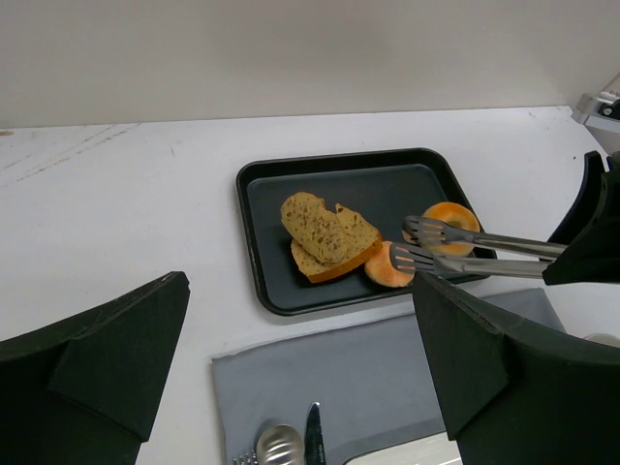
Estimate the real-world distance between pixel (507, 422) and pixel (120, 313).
About 3.8 inches.
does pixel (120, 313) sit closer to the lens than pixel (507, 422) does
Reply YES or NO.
NO.
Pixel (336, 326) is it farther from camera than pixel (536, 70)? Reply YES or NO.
NO.
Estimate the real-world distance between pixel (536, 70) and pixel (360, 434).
About 26.9 inches.
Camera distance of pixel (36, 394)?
About 2.9 inches.
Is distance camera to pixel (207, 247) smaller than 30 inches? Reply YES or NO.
YES.
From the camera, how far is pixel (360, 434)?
About 16.1 inches.
